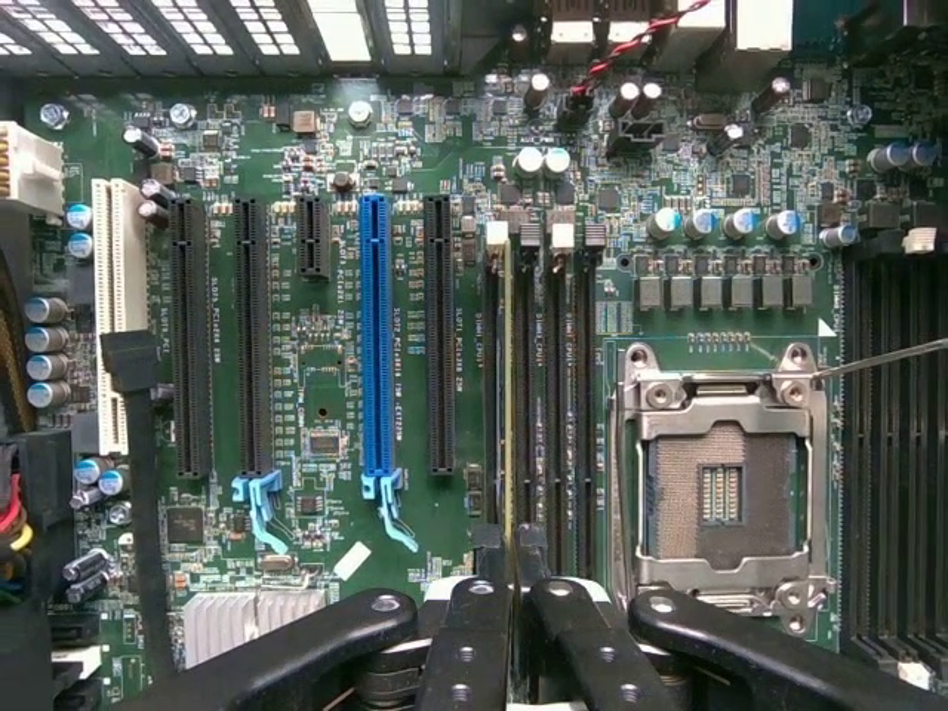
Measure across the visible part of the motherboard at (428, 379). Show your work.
Physical size ≈ 26.8 cm
Opposite edges: (30, 393), (823, 367)
Size in the image = √((823 - 30)² + (393 - 367)²) = 793 px
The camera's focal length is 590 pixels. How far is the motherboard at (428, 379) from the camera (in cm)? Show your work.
Distance = focal length × physical size / size in the image = 590 × 26.8 / 793 = 19.9 cm
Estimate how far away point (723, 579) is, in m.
0.199
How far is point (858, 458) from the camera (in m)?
0.204
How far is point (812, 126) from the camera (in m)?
0.201
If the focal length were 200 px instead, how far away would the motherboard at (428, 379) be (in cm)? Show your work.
Distance = focal length × physical size / size in the image = 200 × 26.8 / 793 = 6.8 cm
